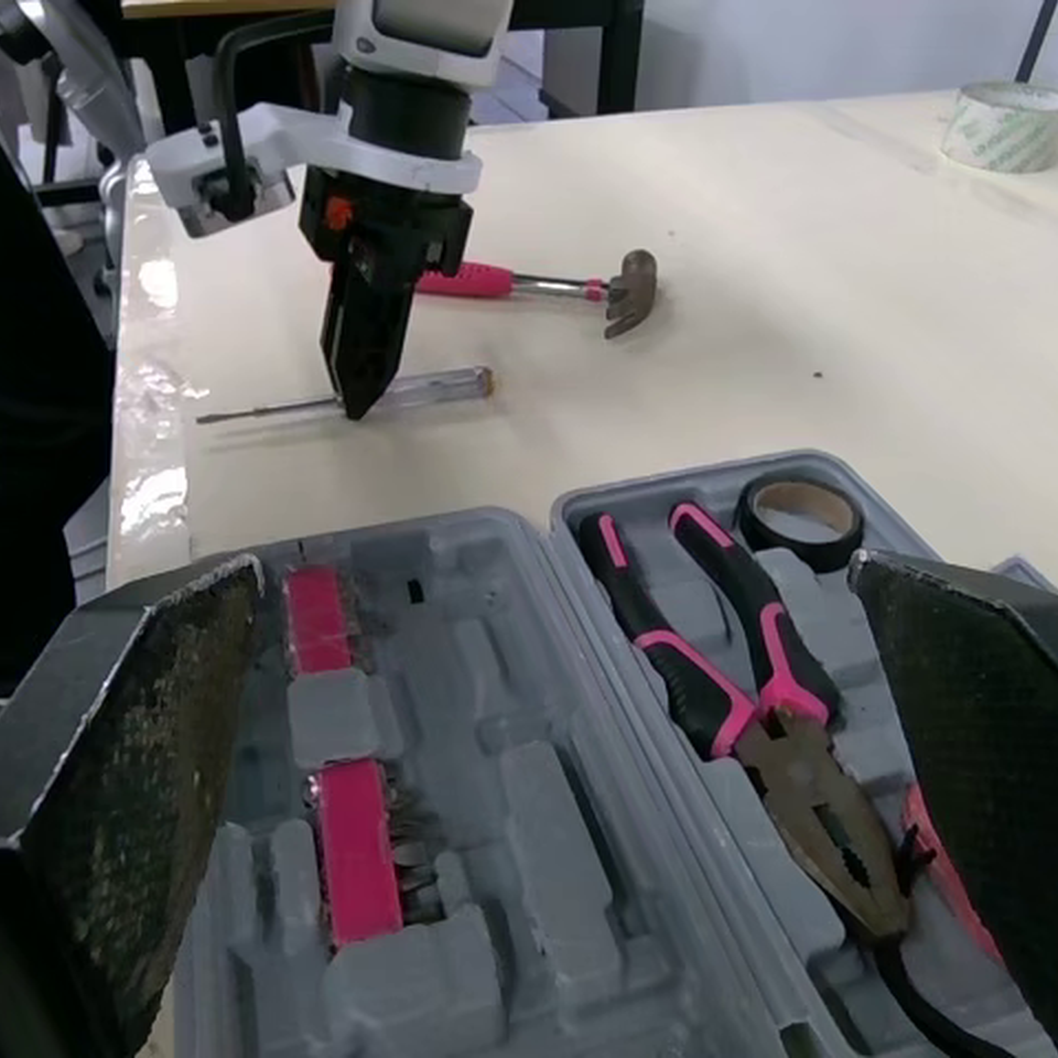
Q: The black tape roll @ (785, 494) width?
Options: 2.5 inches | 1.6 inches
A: 1.6 inches
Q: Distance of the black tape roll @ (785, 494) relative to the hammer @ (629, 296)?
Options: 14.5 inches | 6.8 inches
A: 6.8 inches
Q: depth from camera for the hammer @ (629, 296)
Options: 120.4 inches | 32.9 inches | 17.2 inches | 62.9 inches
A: 17.2 inches
